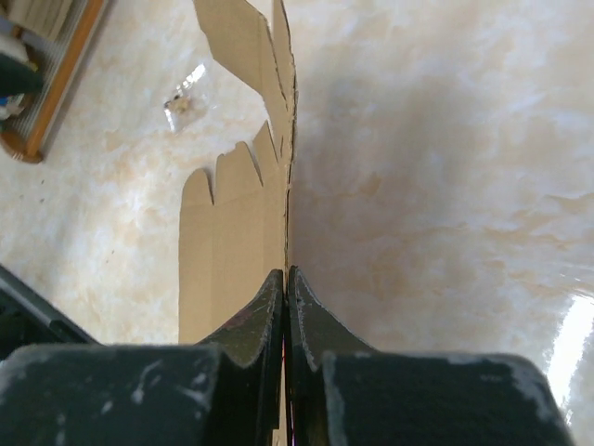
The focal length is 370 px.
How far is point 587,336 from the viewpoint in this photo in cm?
23.1

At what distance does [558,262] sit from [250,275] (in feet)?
0.778

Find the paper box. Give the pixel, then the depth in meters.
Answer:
(232, 242), 0.351 meters

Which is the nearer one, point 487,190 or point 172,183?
point 487,190

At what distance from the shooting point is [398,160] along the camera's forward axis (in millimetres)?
296

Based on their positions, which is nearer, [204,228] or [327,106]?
[327,106]

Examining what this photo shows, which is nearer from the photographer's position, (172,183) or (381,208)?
(381,208)

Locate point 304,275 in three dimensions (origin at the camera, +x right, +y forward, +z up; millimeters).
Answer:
(7, 326, -44)

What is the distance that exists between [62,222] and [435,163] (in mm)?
492

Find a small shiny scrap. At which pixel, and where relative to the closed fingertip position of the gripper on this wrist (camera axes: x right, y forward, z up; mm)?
(186, 99), offset (-123, 263, 164)

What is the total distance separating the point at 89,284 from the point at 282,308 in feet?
1.480

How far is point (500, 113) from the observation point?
264 millimetres

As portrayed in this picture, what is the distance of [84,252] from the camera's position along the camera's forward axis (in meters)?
0.476

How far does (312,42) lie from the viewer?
13.49 inches

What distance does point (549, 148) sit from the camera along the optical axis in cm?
24.9

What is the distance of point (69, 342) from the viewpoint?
18.63 inches

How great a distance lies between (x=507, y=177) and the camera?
10.20 inches

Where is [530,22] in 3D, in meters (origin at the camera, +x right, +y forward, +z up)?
(0.169, 0.260, 0.147)

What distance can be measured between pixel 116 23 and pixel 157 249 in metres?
0.319
